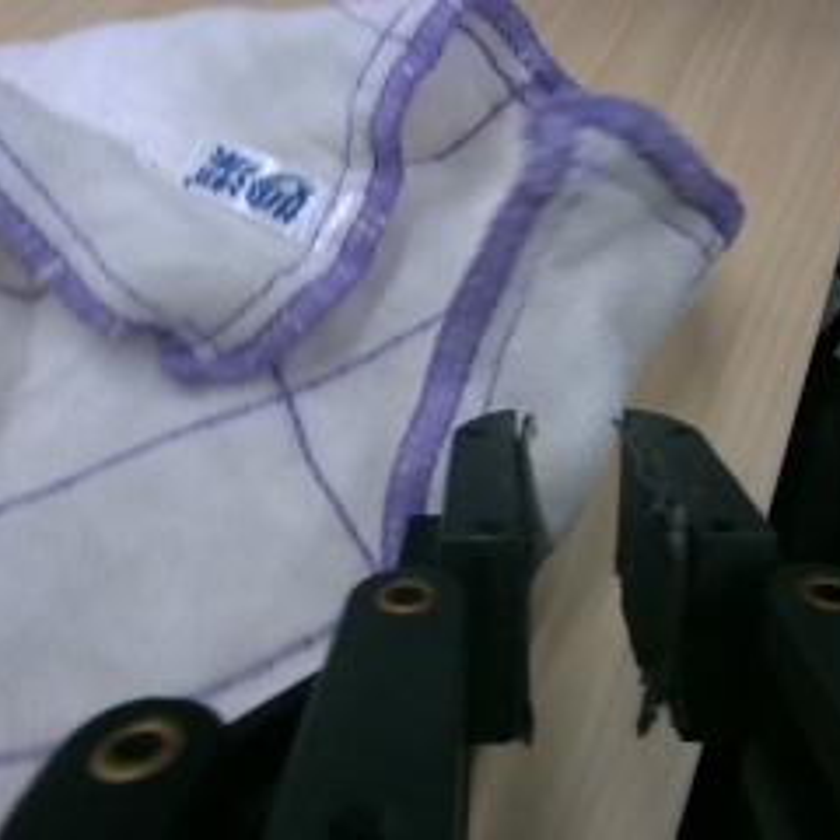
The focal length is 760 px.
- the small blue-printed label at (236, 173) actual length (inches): 1
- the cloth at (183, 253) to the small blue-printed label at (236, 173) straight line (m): 0.02
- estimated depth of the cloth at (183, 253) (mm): 140
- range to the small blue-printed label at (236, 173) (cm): 15
